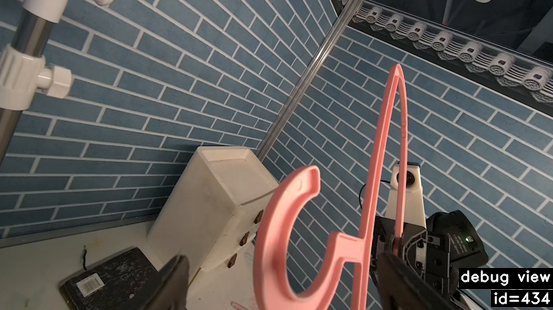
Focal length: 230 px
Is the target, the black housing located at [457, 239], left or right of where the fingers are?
right
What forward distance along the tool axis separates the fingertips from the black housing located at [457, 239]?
15 centimeters
